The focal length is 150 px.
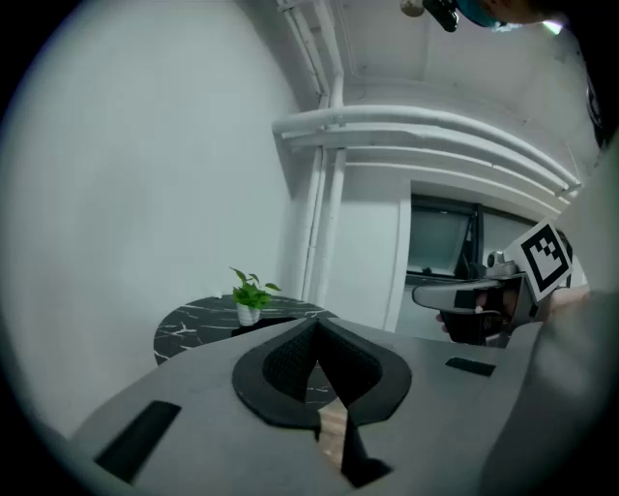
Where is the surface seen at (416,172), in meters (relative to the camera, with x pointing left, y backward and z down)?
(-0.929, -1.070, -0.666)

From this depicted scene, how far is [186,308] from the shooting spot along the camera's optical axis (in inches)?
20.23

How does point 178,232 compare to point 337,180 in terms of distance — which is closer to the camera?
point 178,232

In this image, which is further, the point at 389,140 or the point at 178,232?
the point at 389,140

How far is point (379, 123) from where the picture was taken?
851 millimetres

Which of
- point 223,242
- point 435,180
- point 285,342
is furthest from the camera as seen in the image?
point 435,180

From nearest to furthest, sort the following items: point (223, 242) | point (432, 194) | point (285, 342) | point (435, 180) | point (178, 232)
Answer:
point (285, 342), point (178, 232), point (223, 242), point (435, 180), point (432, 194)

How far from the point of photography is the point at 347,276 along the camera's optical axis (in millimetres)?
1216

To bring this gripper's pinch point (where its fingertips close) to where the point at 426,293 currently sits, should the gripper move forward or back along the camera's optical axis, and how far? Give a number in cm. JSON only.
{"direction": "forward", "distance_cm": 3.3}

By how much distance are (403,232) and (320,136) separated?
1047 mm

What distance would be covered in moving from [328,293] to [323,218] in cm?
63.8

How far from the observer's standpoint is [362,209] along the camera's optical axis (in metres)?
1.225

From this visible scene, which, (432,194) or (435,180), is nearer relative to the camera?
(435,180)

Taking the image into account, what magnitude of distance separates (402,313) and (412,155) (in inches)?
58.52

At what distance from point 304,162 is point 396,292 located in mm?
1532

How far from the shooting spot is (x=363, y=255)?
1.197 m

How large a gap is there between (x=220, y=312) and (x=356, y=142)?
1418 mm

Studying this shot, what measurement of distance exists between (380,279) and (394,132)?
1156mm

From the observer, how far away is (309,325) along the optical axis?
0.095 metres

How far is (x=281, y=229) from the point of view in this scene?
4.421ft

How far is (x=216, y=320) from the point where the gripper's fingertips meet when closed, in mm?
620

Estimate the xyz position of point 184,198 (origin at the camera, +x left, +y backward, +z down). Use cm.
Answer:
(58.4, -52.2, -22.3)

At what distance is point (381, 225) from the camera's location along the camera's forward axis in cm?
117.1

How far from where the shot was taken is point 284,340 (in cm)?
7.4

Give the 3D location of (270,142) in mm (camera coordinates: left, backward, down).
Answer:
(334, -990, -824)

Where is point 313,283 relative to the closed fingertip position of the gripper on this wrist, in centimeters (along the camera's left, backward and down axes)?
(-0.1, -101.3, 23.0)

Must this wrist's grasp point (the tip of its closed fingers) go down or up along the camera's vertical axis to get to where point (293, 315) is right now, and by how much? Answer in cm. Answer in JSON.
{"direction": "down", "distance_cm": 29.2}
